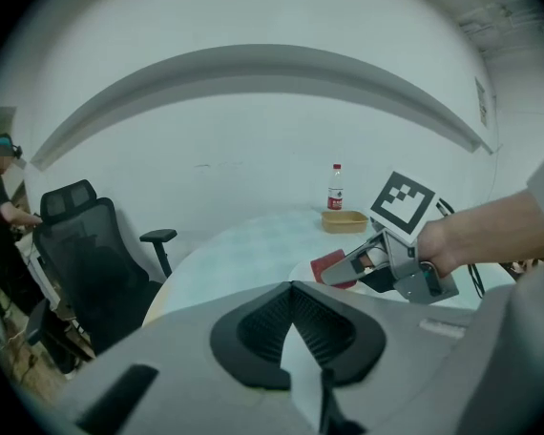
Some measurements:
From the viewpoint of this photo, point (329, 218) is 55.6 cm away.
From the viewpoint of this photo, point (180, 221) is 77.5 cm away.
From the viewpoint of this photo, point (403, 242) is 10.7 cm away.
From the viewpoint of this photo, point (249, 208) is 76.6 cm away.
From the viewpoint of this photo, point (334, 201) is 58.5 cm away.
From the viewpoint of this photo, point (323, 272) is 20.4 cm away.
